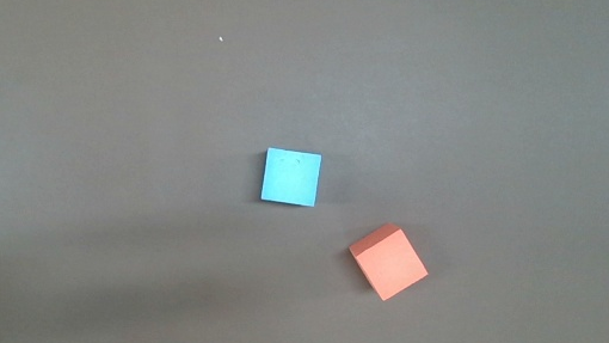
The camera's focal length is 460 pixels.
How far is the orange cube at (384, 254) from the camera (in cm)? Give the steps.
Physical span ≈ 7.2 cm
Edge pixels: (372, 233), (404, 287)
Span in the image = √((404 - 372)² + (287 - 233)²) = 63 px
Distance = focal length · physical span / span in the image = 460 · 7.2 / 63 = 52.6 cm
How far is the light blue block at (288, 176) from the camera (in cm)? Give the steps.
Physical span ≈ 6.2 cm
Edge pixels: (264, 173), (318, 181)
Span in the image = √((318 - 264)² + (181 - 173)²) = 55 px
Distance = focal length · physical span / span in the image = 460 · 6.2 / 55 = 51.9 cm
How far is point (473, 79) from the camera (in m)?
0.562
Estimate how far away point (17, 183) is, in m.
0.592
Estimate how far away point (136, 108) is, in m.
0.579
